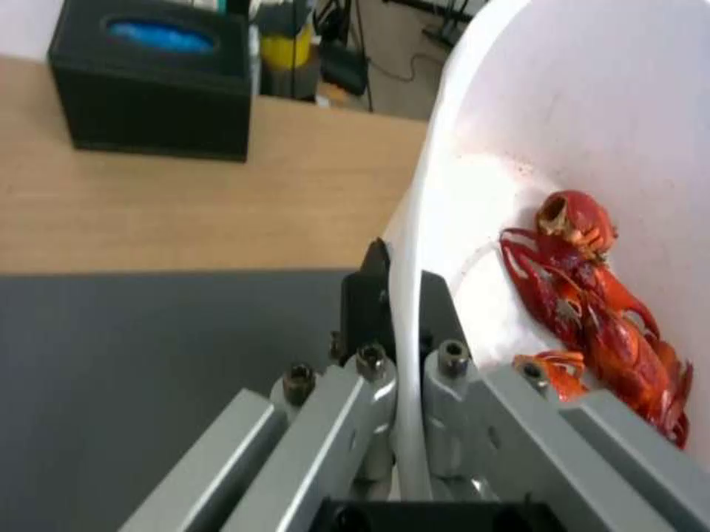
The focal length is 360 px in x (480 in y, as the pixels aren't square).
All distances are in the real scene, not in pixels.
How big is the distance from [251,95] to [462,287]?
0.346 meters

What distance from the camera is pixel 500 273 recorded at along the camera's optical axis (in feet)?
0.676

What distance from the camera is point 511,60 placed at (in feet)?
0.550

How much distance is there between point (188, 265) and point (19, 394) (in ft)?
0.548

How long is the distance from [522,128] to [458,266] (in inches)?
2.78

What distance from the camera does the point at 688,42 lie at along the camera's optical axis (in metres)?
0.166

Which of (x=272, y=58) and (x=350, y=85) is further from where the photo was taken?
(x=350, y=85)

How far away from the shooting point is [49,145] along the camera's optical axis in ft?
1.391

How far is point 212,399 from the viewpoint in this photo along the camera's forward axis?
353mm

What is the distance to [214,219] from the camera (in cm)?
44.9

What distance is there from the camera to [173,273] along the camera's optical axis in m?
0.399

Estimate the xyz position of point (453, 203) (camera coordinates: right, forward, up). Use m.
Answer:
(0.055, 0.201, 0.027)

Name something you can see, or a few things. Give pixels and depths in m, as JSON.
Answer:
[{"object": "scraps", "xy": [591, 309], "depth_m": 0.194}, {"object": "black box", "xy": [151, 89], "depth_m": 0.400}]

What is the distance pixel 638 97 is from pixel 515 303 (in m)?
0.101

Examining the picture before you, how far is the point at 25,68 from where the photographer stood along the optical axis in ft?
1.523

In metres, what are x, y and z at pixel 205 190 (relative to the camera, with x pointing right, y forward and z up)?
(-0.193, 0.465, 0.075)

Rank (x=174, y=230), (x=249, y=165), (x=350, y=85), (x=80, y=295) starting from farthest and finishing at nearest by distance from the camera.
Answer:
(x=350, y=85), (x=249, y=165), (x=174, y=230), (x=80, y=295)

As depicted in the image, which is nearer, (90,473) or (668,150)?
(668,150)
